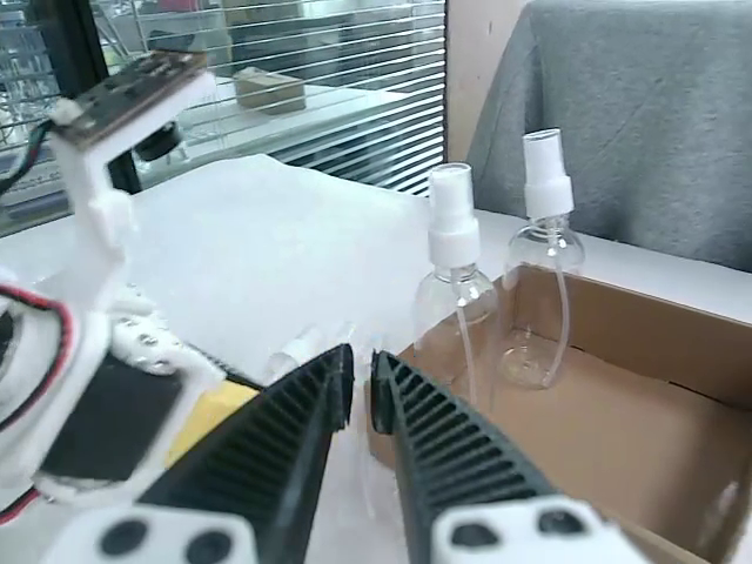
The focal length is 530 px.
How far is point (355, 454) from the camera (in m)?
0.308
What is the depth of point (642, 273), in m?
0.480
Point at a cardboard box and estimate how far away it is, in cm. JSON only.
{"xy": [640, 434], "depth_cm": 30.0}
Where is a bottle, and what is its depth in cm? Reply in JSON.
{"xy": [544, 243], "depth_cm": 30.6}
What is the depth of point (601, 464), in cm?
28.3
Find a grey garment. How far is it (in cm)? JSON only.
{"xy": [643, 81], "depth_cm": 47.9}
